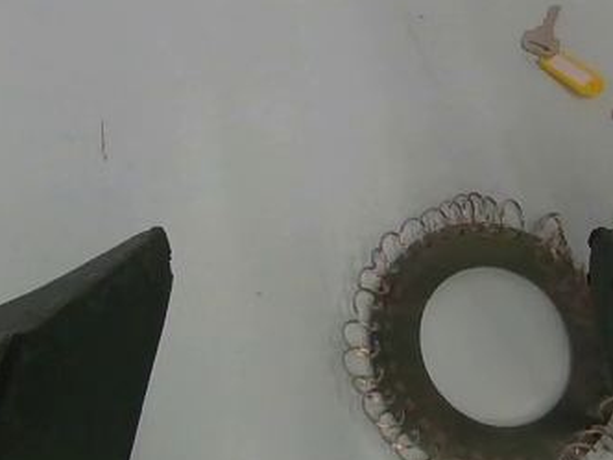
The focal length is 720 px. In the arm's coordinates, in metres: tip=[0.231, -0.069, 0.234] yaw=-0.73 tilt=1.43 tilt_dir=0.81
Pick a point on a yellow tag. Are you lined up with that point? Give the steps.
Yellow tag: pixel (560, 65)
Spot straight below the gripper: (293, 445)
Gap right in the image ≈ 0.162 m
Gap up in the image ≈ 0.243 m
Image right, in the arm's axes = (cos(yaw), sin(yaw)) = (cos(-0.73), sin(-0.73)) = (0.745, -0.667)
Image up, in the arm's axes = (-sin(yaw), cos(yaw)) = (0.667, 0.745)
Move = gap right · image right + gap up · image up = 0.162 · (0.745, -0.667) + 0.243 · (0.667, 0.745) = (0.283, 0.073) m
New position = tip + move = (0.231, -0.069) + (0.283, 0.073) = (0.514, 0.004) m
Distance to move = √(0.283² + 0.073²) = 0.292 m
Lined up (within 0.02 m)? 0.292 ≥ 0.02, so no
